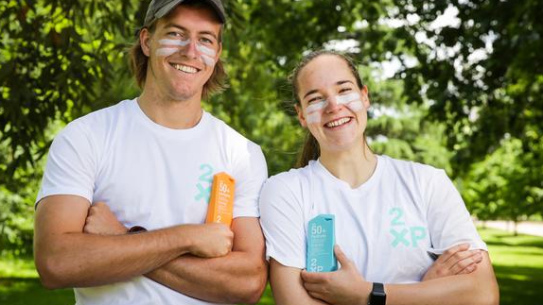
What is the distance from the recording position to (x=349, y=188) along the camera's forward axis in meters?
2.98

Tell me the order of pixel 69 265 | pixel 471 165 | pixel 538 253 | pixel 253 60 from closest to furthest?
pixel 69 265
pixel 471 165
pixel 253 60
pixel 538 253

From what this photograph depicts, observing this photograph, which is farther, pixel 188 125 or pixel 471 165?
pixel 471 165

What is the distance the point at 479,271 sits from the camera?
2809mm

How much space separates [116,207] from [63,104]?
347cm

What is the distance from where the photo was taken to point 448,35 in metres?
9.13

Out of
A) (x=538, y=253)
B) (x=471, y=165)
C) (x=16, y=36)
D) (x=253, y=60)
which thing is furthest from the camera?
(x=538, y=253)

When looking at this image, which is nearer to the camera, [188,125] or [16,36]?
[188,125]

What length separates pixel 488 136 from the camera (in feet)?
32.0

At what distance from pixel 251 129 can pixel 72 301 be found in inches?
265

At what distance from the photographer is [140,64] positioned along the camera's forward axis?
3322 millimetres

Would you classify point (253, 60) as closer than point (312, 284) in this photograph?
No

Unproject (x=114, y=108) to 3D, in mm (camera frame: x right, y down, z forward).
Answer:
(-724, -205, 2990)

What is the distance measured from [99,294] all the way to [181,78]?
3.31ft

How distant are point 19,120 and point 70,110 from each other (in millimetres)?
1127

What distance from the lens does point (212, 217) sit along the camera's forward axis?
284cm

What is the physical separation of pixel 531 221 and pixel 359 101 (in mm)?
69053

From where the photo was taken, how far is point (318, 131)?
3.08 metres

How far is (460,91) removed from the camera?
9.36m

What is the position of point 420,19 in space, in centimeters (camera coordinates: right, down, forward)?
(217, -194, 946)

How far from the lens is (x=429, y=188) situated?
297 centimetres

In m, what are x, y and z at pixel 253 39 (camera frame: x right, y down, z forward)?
(-0.38, -2.33, 13.28)

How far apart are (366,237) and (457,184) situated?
26.7 metres
